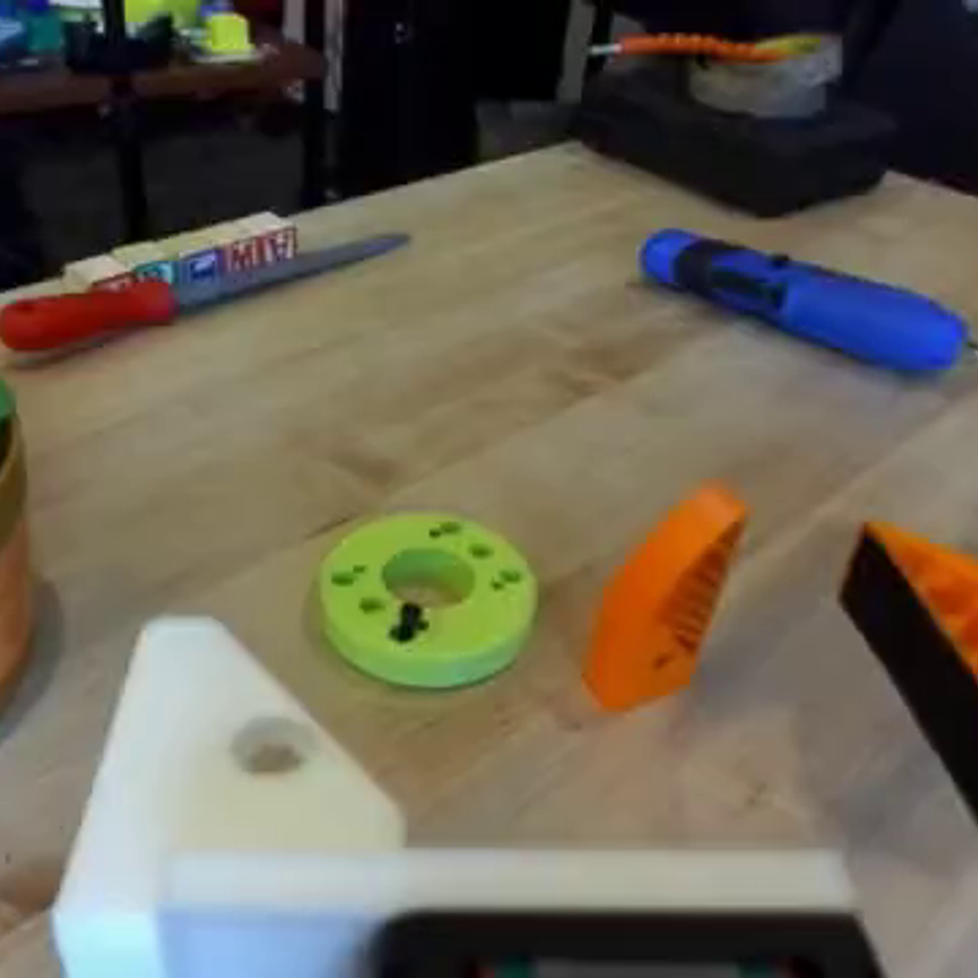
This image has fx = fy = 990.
Query: Determine the physical width of the green disc.
a. 18.1 cm
b. 8.6 cm
Result: b.
Query: Could you estimate how far the blue screwdriver is from the camera?
a. 107.6 cm
b. 17.1 cm
c. 31.6 cm
d. 58.3 cm
Result: d.
Query: What's the depth of the green disc in this frame?
a. 15.2 cm
b. 69.3 cm
c. 25.1 cm
d. 41.7 cm
Result: d.
